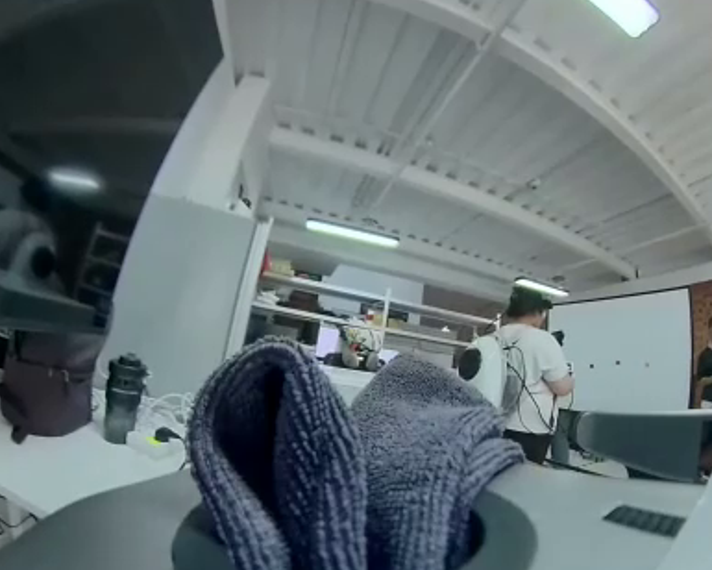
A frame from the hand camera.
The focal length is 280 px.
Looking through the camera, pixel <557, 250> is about 375cm away.
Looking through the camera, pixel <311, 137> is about 249cm away.
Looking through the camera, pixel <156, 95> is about 40cm away.
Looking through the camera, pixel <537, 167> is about 233cm away.
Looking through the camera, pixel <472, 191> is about 285cm away.
